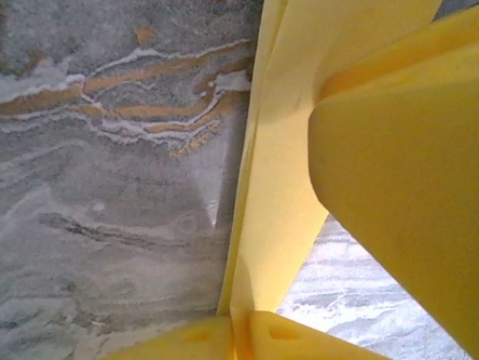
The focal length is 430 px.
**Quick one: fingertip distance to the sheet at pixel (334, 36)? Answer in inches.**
around 2.6 inches

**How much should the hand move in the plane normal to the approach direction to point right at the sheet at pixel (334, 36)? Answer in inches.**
right 0.7 inches / up 2.4 inches

